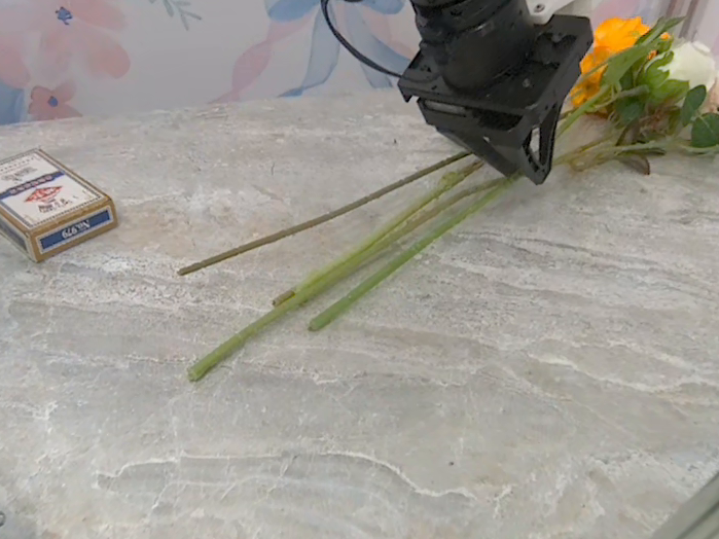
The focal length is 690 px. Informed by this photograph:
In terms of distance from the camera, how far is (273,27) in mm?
652

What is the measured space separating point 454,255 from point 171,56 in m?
0.332

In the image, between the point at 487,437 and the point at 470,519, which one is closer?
the point at 470,519

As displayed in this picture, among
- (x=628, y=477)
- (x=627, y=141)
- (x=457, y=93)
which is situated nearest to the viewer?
(x=628, y=477)

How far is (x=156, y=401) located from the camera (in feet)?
1.103

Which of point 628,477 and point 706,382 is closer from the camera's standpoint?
point 628,477

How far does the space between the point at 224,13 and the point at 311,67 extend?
9.5 cm

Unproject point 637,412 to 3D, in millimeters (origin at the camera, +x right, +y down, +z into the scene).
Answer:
(143, 71, 359)

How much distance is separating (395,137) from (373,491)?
0.342 meters

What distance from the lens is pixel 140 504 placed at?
288 mm

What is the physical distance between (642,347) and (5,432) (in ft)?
1.117

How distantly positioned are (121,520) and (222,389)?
0.084m

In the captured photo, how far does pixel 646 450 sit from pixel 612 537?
5.7 centimetres

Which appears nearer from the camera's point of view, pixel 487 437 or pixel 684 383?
pixel 487 437

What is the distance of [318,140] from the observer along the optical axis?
57.1cm

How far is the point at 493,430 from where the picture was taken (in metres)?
0.341

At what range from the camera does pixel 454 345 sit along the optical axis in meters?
0.389

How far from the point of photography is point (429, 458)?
32.3 cm

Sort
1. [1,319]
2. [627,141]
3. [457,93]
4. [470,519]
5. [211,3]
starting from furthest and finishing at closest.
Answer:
[211,3] > [627,141] > [457,93] > [1,319] > [470,519]

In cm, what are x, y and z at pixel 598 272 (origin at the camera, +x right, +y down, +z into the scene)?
(15.3, 0.4, 45.7)

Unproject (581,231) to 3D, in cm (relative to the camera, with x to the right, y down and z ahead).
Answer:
(15.3, -2.2, 49.5)

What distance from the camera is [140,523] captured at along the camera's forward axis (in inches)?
11.11

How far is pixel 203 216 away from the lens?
0.470 metres
